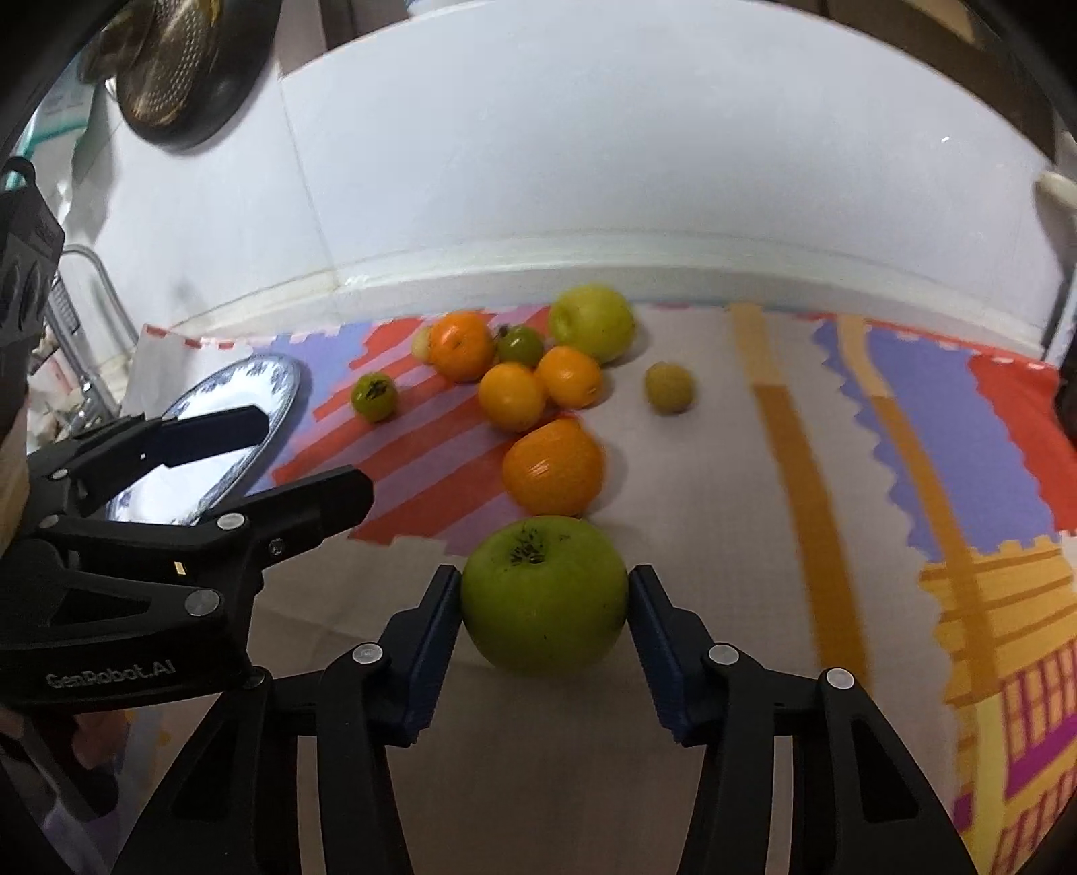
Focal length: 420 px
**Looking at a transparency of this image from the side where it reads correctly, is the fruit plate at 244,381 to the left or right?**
Left

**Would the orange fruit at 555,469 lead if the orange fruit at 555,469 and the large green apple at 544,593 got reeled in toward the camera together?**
No

